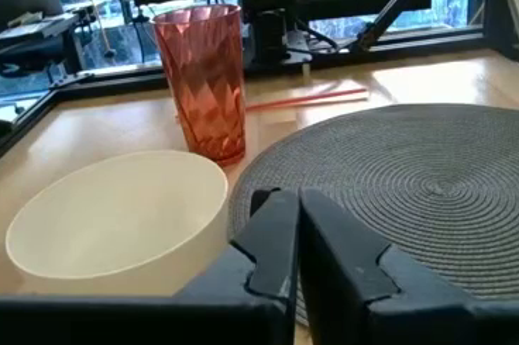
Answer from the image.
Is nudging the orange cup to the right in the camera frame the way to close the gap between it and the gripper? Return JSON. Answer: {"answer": "yes"}
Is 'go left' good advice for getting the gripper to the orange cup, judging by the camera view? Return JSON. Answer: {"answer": "yes"}
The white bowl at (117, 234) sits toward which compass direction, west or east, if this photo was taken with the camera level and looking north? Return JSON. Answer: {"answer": "west"}
